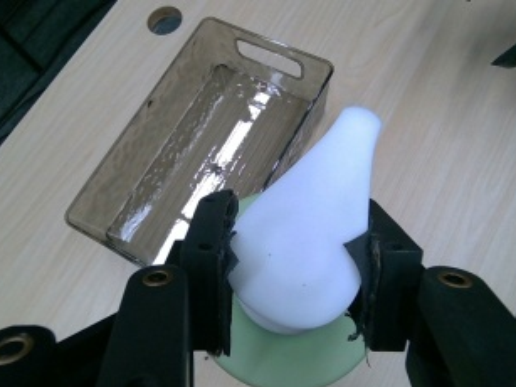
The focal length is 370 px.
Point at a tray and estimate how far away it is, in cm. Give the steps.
Location: (215, 135)
Opposite edges: (129, 258), (281, 44)
Size in pixels = sqrt((281 - 129)**2 + (258 - 44)**2) = 262 px
Physical size ~ 27.8 cm
Depth = focal length * physical size / size in pixels = 370 * 27.8 / 262 = 39.3 cm
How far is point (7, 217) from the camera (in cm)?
42.6
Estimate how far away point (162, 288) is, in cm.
6.9
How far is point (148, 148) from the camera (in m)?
0.409
